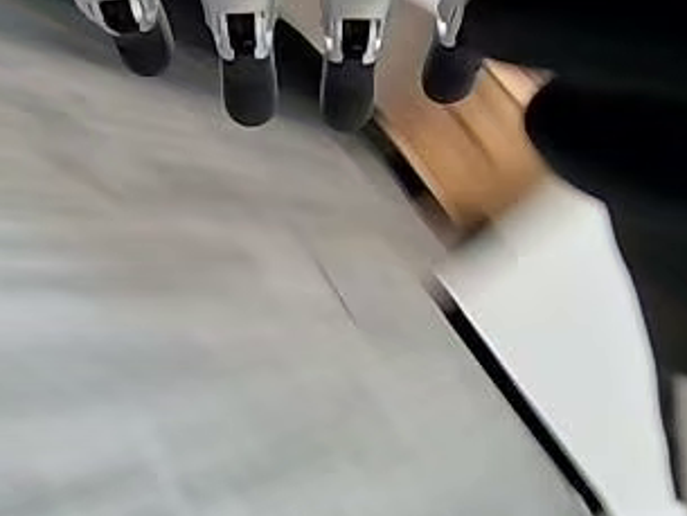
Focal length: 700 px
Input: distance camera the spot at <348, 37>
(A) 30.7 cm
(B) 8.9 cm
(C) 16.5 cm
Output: (C)
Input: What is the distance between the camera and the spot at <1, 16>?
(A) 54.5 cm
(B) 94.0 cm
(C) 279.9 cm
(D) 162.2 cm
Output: (B)
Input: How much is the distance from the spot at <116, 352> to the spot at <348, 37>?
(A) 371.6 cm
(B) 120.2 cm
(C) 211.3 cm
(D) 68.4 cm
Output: (D)
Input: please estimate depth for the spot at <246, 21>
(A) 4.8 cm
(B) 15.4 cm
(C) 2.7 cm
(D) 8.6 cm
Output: (B)
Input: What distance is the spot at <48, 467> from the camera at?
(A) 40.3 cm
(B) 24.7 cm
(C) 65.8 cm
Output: (C)
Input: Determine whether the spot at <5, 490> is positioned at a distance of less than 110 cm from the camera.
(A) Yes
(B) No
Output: (A)
